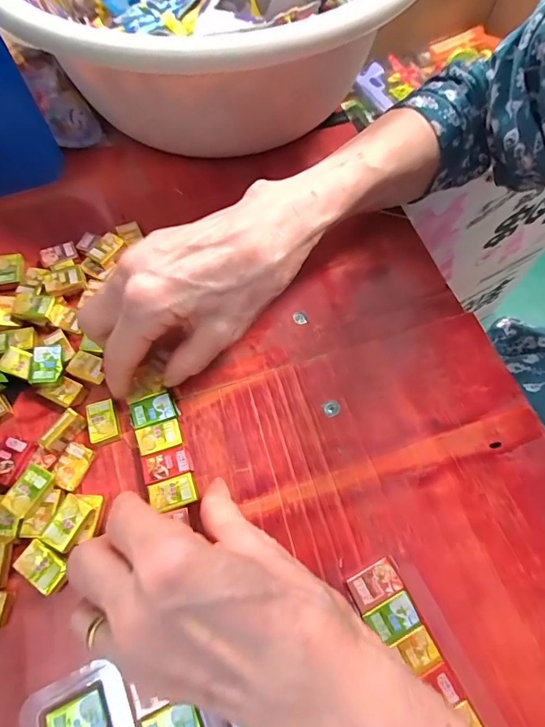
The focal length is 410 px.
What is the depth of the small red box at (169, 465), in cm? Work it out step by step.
Edge pixels: (142, 472), (190, 457)
Physical size: about 2.9 cm
Size in pixels = sqrt((190 - 142)^2 + (472 - 457)^2) = 50 px
Distance from the camera = focal length * physical size / size in pixels = 410 * 2.9 / 50 = 23.8 cm
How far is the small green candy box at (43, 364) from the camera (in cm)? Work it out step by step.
Edge pixels: (45, 346), (45, 384)
Physical size: about 2.4 cm
Size in pixels = 384 - 346 = 38 px
Distance from the camera = focal length * physical size / size in pixels = 410 * 2.4 / 38 = 25.9 cm
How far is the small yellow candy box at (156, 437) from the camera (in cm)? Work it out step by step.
Edge pixels: (137, 444), (181, 431)
Physical size: about 2.7 cm
Size in pixels = sqrt((181 - 137)^2 + (444 - 431)^2) = 46 px
Distance from the camera = focal length * physical size / size in pixels = 410 * 2.7 / 46 = 24.1 cm
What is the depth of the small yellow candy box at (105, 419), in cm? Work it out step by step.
Edge pixels: (95, 402), (105, 442)
Physical size: about 2.5 cm
Size in pixels = sqrt((105 - 95)^2 + (442 - 402)^2) = 41 px
Distance from the camera = focal length * physical size / size in pixels = 410 * 2.5 / 41 = 25.0 cm
